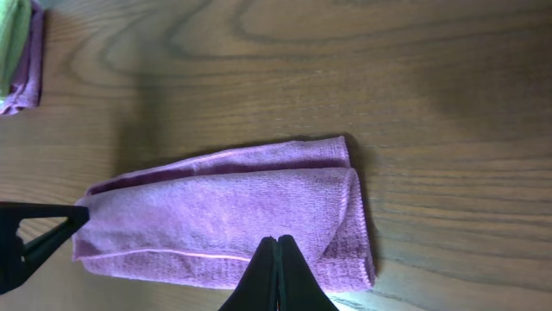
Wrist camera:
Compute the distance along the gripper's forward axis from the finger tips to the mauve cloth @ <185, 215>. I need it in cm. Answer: Only counting the approach direction, the mauve cloth @ <185, 215> is forward of the fingertip plane by 13.3 cm.
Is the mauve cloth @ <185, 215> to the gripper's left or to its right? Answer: With the gripper as reference, the mauve cloth @ <185, 215> sits to the left.
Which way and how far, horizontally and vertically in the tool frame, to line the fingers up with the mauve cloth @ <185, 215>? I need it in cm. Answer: In the tool frame, pointing the fingers straight at the mauve cloth @ <185, 215> calls for a shift of 8.0 cm left and 8.3 cm down.
